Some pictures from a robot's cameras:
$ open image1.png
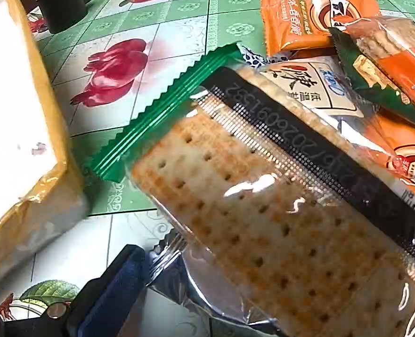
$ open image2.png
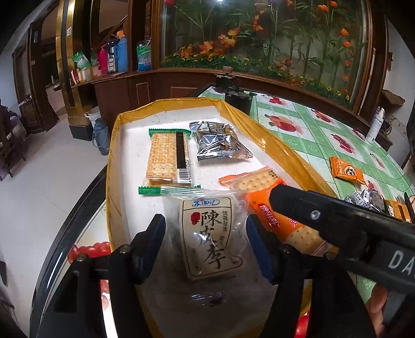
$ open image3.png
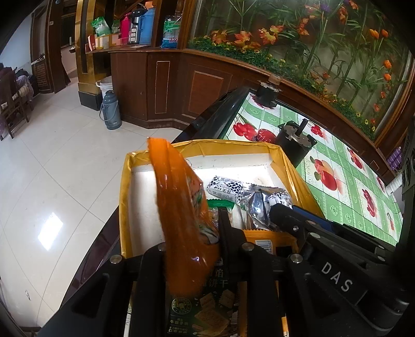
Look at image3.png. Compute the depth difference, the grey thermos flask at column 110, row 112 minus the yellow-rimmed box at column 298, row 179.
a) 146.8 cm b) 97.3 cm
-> b) 97.3 cm
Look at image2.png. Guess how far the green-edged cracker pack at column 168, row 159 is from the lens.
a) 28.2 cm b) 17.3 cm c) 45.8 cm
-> b) 17.3 cm
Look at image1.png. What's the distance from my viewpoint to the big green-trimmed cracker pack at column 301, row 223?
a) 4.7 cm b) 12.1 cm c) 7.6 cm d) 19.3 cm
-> c) 7.6 cm
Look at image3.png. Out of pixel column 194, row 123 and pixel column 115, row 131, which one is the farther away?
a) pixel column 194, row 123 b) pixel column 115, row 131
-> b) pixel column 115, row 131
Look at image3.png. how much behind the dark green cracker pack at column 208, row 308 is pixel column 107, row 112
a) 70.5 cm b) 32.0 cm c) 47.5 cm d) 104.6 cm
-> d) 104.6 cm
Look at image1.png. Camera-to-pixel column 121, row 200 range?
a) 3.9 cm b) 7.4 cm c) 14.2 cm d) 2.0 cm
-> c) 14.2 cm
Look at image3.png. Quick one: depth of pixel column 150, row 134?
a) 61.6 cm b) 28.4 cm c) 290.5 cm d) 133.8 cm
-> d) 133.8 cm
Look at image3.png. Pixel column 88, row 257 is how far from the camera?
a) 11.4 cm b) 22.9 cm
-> a) 11.4 cm
